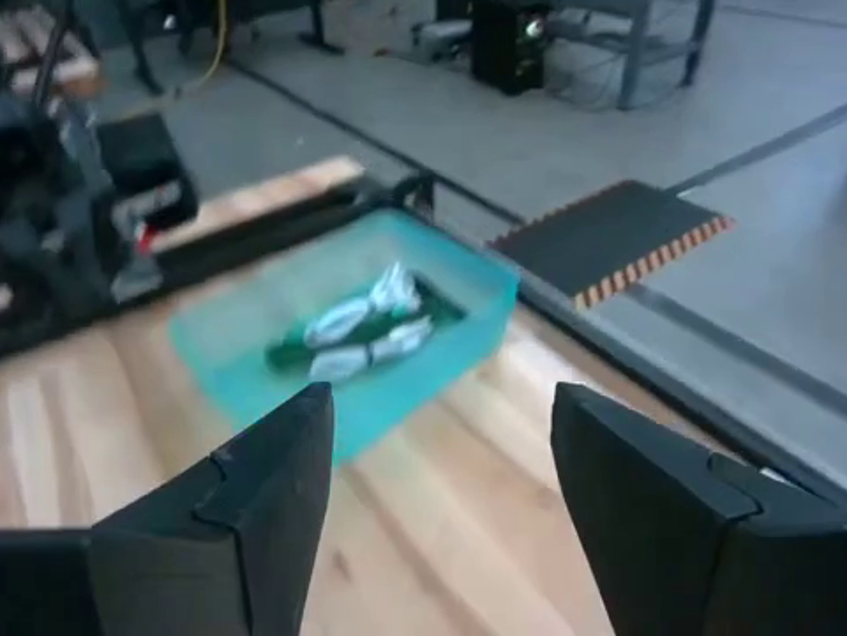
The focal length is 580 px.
- Along the gripper's pointing direction, how far is the fingertip plane from the teal bin at [369, 354]?
- About 0.369 m.
- right of the claw: the teal bin at [369, 354]?
- No.
